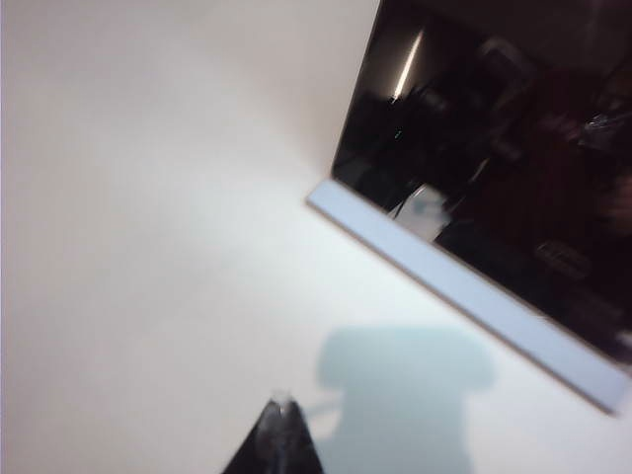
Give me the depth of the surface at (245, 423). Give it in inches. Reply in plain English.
From where the picture was taken, the surface at (245, 423) is about 9.0 in away.
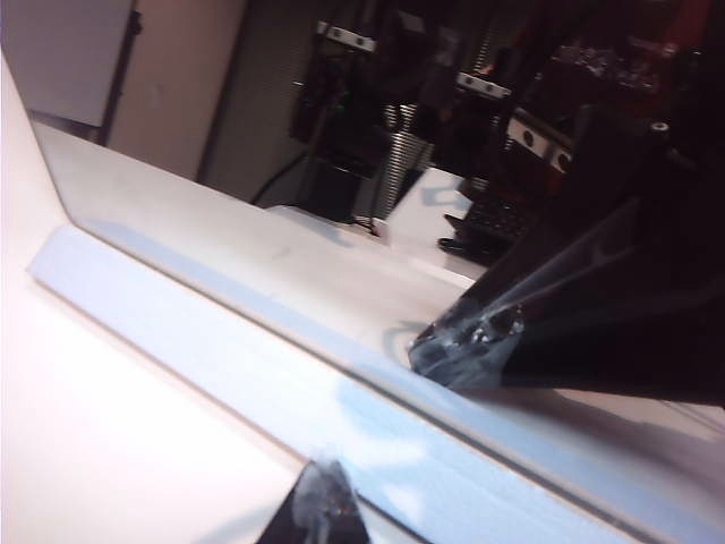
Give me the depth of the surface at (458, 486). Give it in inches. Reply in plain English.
From where the picture was taken, the surface at (458, 486) is about 3.7 in away.
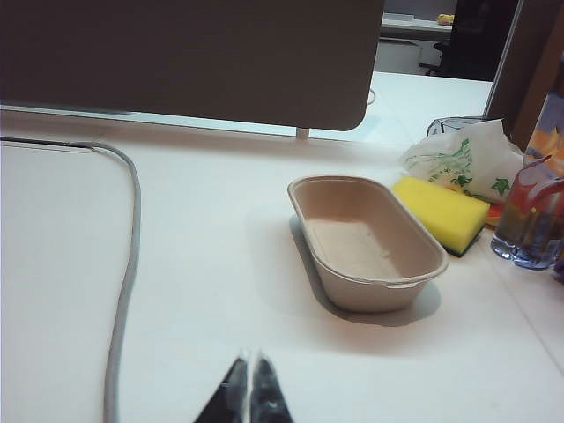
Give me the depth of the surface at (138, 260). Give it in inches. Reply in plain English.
From where the picture was taken, the surface at (138, 260) is about 14.6 in away.
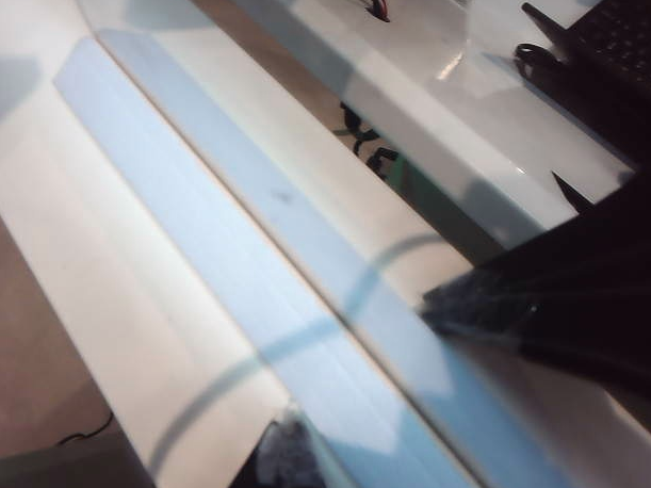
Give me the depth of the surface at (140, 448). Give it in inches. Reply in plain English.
From where the picture was taken, the surface at (140, 448) is about 4.8 in away.
